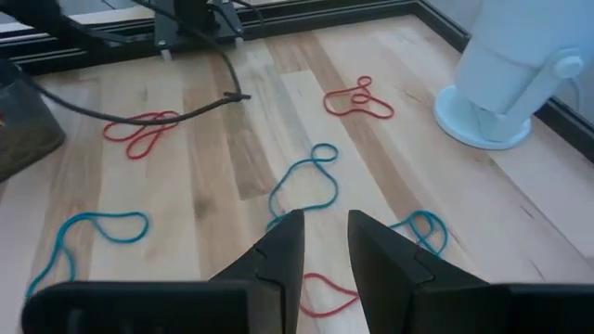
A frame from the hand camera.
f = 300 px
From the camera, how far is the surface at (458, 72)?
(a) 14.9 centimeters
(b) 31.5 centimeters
(b) 31.5 centimeters
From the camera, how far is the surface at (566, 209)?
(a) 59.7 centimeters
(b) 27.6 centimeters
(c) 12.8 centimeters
(b) 27.6 centimeters
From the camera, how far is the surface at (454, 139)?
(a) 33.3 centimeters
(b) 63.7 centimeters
(a) 33.3 centimeters
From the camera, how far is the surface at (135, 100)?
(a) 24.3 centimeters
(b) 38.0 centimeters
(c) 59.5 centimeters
(b) 38.0 centimeters
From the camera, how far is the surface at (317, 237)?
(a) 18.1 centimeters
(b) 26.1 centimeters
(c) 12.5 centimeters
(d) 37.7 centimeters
(b) 26.1 centimeters
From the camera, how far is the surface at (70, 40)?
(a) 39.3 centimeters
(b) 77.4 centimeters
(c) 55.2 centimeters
(a) 39.3 centimeters
